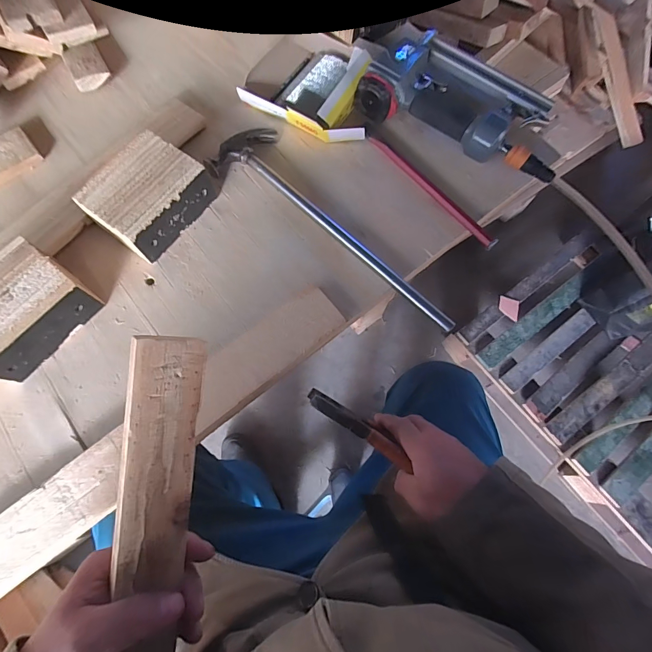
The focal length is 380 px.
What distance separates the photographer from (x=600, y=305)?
92.3cm

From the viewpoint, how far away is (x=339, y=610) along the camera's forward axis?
23.4 centimetres

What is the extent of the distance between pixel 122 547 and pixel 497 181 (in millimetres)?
545

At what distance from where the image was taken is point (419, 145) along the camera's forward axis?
0.522 metres

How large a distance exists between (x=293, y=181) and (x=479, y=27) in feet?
2.263

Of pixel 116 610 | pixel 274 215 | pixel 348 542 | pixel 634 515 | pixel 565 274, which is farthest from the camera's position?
pixel 565 274

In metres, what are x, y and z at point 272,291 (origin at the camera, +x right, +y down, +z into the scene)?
(-0.062, -0.040, 0.437)

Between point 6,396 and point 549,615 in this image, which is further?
point 6,396

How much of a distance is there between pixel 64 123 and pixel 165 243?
0.255 m

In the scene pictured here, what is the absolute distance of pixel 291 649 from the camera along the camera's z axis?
0.229 meters

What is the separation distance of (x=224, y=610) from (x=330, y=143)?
21.47 inches

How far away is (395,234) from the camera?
0.475m

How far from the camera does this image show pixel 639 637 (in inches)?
10.31

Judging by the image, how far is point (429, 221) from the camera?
1.573ft

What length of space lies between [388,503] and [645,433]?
814mm

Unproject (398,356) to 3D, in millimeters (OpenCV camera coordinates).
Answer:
(205, 87, 1074)

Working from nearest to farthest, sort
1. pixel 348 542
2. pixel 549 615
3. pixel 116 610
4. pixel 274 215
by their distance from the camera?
pixel 116 610
pixel 549 615
pixel 348 542
pixel 274 215

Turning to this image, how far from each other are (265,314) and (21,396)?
271 mm

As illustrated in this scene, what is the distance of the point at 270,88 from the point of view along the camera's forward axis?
1.714 ft

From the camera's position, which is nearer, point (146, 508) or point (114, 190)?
point (146, 508)

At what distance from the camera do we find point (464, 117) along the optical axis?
480 mm

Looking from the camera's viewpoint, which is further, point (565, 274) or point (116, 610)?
point (565, 274)

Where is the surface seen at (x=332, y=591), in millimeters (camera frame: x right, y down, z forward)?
(6, 234, 333)
